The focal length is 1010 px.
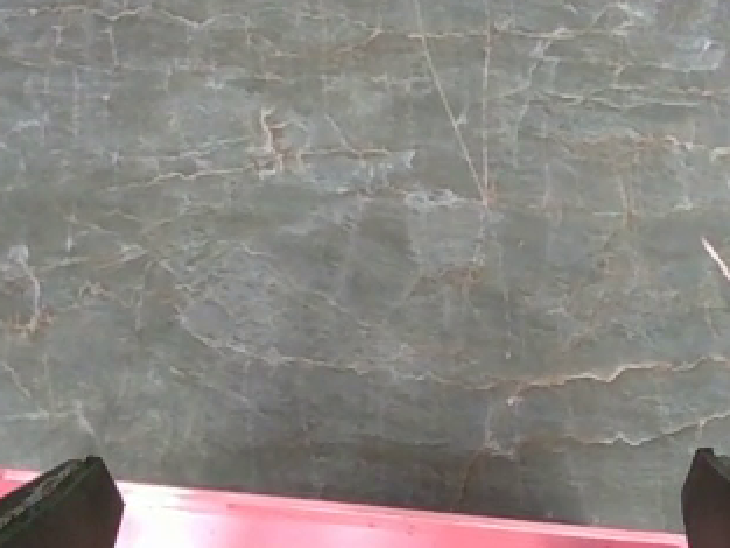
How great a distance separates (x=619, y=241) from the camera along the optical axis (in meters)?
0.332

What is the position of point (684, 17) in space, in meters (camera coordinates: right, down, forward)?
(0.113, -0.090, 0.356)

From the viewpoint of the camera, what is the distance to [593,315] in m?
0.324

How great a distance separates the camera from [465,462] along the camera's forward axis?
30.8cm

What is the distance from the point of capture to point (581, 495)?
1.012ft

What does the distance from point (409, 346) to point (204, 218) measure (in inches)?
2.97

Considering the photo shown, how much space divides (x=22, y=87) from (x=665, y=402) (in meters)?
0.227

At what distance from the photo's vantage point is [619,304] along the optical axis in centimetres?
32.6

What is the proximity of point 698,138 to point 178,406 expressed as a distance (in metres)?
0.195

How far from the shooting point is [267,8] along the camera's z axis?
341mm

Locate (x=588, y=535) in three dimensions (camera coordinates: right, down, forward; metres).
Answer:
(0.052, 0.061, 0.229)

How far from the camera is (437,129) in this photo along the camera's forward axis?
33.6 cm

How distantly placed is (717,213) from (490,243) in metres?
0.080

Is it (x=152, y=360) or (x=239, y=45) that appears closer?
(x=152, y=360)

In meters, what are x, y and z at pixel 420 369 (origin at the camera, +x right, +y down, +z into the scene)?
(0.018, 0.030, 0.314)

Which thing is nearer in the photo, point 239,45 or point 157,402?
point 157,402

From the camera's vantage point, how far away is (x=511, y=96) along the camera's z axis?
1.120ft

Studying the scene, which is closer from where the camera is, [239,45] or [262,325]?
[262,325]

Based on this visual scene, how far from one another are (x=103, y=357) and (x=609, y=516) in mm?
163

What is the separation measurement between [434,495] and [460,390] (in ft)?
0.111

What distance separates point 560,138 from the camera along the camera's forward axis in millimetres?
339
